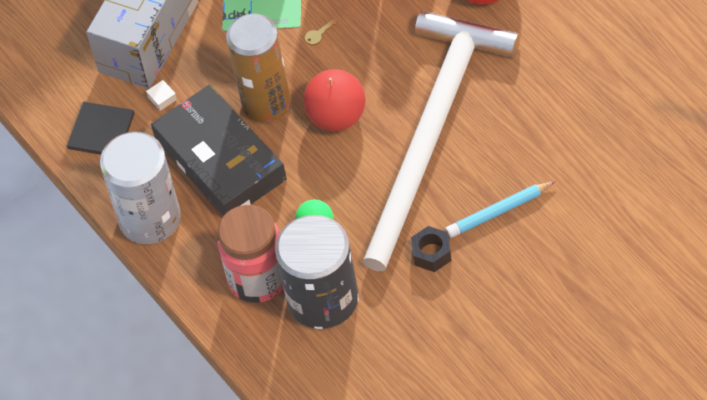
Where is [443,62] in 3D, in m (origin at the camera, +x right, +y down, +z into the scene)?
(0.096, -0.146, 3.098)

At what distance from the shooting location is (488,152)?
305.6 centimetres

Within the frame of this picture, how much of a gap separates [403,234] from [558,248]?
16.2 cm

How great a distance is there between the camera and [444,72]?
308.5 centimetres

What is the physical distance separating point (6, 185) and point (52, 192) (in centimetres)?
6.7

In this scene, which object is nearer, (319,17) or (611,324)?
(611,324)

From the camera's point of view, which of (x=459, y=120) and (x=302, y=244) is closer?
(x=302, y=244)

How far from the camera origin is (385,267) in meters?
2.978

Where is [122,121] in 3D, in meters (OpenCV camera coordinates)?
(-0.248, -0.084, 3.114)

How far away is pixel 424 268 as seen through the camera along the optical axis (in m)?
2.988

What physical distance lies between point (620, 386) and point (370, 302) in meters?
0.273

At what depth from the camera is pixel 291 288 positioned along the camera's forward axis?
2907 mm

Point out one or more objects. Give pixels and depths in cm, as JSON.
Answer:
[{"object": "box", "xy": [218, 151], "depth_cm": 305.1}, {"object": "key", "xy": [318, 34], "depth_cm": 315.4}]

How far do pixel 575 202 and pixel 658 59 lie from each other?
19.7 centimetres

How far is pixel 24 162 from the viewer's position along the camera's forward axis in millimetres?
3799

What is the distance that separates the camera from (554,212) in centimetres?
301.0

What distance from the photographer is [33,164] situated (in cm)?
381.6
